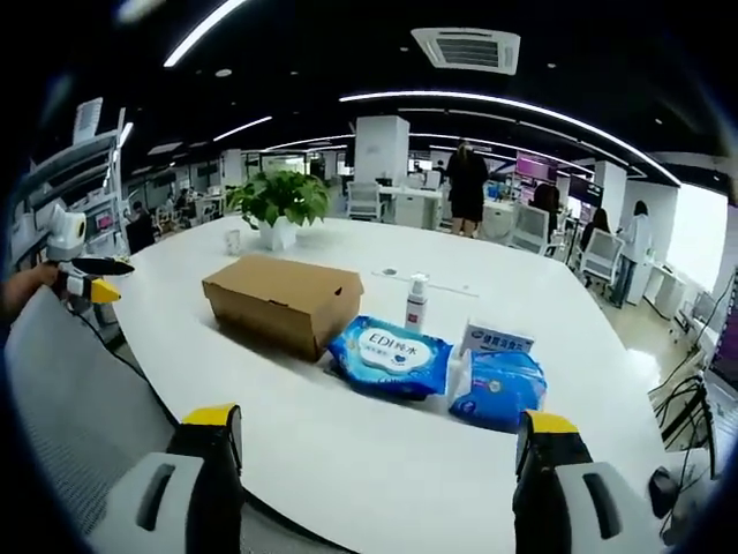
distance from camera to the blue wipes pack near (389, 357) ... 33.7 cm
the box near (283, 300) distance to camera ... 34.9 cm
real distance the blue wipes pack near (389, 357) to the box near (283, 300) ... 17.8 cm
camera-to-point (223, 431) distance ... 7.1 cm
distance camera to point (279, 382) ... 32.3 cm
